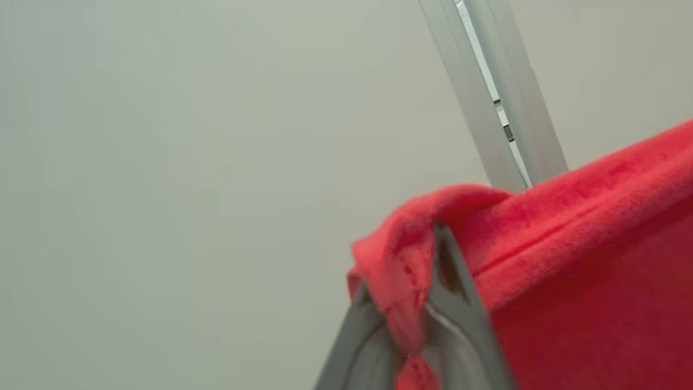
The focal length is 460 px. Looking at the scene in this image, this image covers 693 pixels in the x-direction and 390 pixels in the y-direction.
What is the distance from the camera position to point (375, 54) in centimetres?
46.7

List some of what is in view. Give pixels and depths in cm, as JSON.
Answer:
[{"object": "pale wall", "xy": [81, 170], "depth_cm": 48.7}, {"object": "slim metal strip", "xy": [476, 47], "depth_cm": 46.3}]

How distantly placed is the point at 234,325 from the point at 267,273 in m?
0.063

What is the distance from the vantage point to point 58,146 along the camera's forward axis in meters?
0.488

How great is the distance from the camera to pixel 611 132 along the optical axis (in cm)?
45.6

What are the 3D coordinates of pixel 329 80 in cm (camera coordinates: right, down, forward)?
(-1.6, -11.5, 47.1)

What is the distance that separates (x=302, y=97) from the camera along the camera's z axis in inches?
18.62

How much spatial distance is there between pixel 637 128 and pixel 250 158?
40.2 centimetres

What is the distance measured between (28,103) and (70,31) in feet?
0.274

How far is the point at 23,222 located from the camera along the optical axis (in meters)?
0.490

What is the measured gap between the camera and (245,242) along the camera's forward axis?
18.79 inches

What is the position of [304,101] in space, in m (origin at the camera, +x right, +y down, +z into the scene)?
(-0.041, -0.093, 0.473)

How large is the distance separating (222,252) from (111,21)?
254mm

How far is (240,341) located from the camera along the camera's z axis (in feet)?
1.567

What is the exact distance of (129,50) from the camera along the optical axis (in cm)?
48.3
